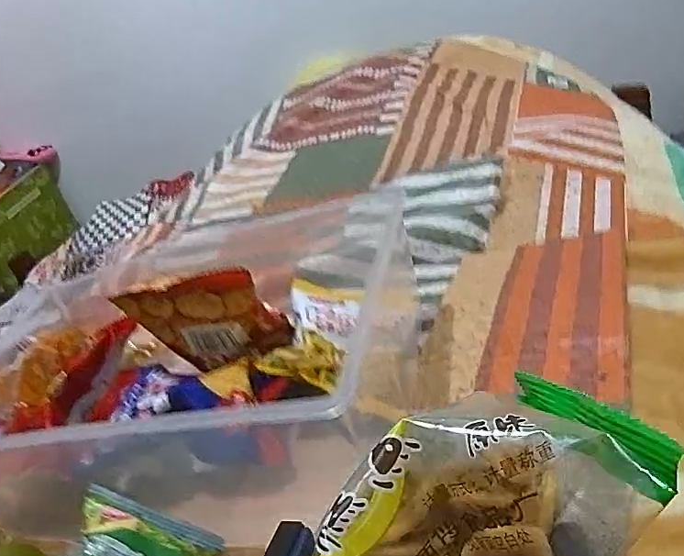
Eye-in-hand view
What distance is the spot at 605,384 from the camera at (cm)? A rough figure will do. Don't use digits. Twenty-two centimetres
Hey, which is nearer the camera, the spot at 309,243 or the spot at 105,60? The spot at 309,243
Depth comparison between the spot at 543,492 and the spot at 417,152: which is farther? The spot at 417,152
